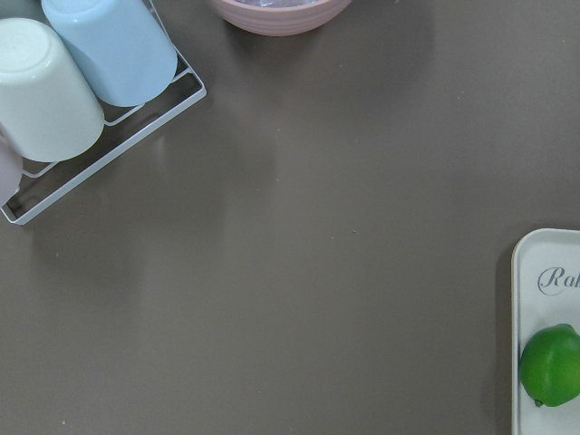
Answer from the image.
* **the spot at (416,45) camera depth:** 43.9 centimeters
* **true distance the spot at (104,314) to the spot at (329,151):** 26.4 centimeters
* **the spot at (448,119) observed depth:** 42.7 centimeters
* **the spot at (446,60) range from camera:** 43.7 centimeters
